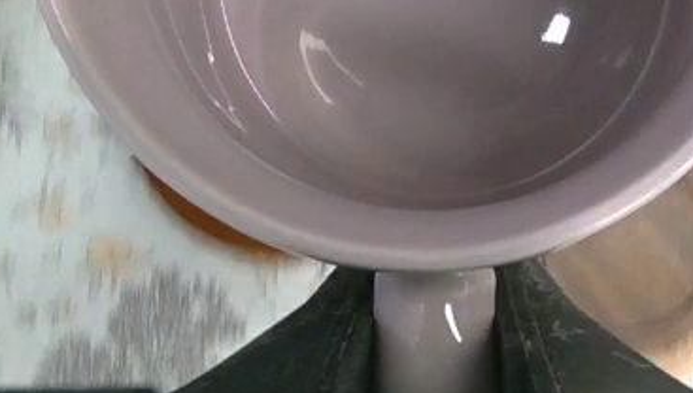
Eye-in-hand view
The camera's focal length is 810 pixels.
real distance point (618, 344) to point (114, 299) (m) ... 0.27
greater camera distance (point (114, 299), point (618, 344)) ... point (114, 299)
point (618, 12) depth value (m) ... 0.12
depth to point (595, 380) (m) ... 0.08
